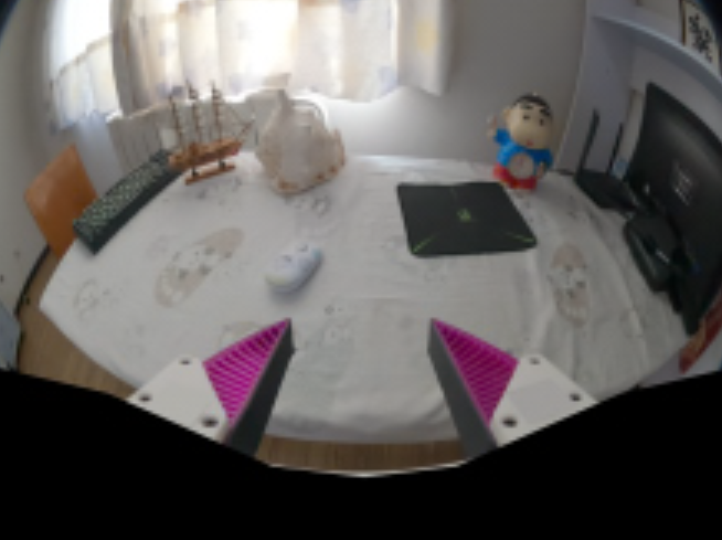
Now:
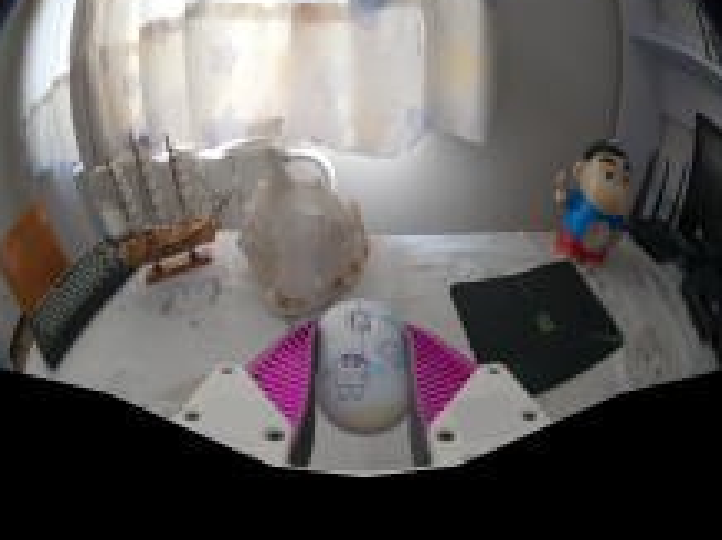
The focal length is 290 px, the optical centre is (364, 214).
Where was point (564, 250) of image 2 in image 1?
[499, 176]
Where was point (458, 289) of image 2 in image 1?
[402, 187]
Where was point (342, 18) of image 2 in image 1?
[335, 3]
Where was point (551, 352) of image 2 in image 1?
[464, 233]
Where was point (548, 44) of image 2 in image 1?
[506, 20]
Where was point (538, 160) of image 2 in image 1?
[496, 113]
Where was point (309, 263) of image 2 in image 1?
[301, 158]
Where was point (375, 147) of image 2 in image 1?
[355, 94]
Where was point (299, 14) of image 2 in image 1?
[303, 0]
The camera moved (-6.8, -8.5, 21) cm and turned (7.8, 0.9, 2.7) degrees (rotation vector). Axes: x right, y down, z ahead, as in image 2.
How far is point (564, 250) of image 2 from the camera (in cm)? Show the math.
Same point in image 1: (499, 176)
Lens distortion: too large to triangulate
Depth ≈ 44.1 cm
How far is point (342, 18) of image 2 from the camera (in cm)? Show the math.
Same point in image 1: (335, 3)
Lens distortion: too large to triangulate
Depth ≈ 44.6 cm
